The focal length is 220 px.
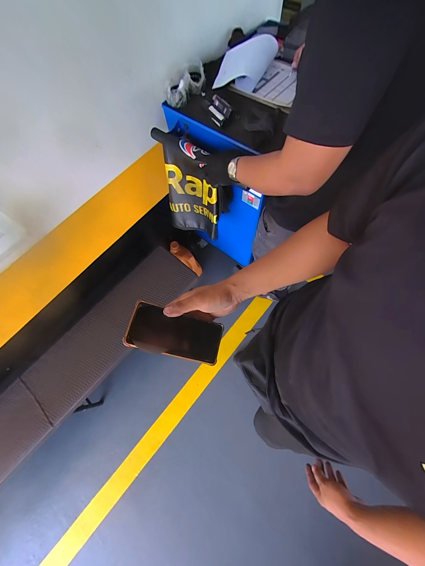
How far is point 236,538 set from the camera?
111.0 cm

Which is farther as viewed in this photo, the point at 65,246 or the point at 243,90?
the point at 65,246

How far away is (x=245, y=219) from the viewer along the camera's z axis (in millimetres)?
1000

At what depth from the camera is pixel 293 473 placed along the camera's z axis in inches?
45.39

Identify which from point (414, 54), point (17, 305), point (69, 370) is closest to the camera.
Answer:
point (414, 54)

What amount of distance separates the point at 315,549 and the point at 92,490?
3.706ft

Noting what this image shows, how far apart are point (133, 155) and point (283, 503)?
5.900 feet

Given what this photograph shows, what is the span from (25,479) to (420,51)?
2.023 meters

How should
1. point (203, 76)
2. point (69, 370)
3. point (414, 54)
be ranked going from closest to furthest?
point (414, 54) → point (203, 76) → point (69, 370)

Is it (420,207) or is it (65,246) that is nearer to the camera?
(420,207)

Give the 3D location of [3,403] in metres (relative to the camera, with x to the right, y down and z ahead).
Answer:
(-0.934, 0.537, 0.982)

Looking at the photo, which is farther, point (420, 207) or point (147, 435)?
point (147, 435)

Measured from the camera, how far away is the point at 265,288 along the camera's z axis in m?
0.408

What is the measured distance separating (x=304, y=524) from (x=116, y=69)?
2.052 meters

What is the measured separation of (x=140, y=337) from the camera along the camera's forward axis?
823 mm

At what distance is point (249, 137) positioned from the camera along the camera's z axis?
711 millimetres

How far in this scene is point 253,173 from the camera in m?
0.516

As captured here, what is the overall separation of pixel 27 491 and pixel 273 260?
5.635ft

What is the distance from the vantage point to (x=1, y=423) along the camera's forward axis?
0.981 metres

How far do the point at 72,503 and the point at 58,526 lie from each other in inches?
3.78

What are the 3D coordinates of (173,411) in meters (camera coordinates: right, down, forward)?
(-0.225, 0.746, 1.274)

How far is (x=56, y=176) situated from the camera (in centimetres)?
86.3

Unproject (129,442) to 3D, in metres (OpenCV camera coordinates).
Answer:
(-0.462, 0.895, 1.227)
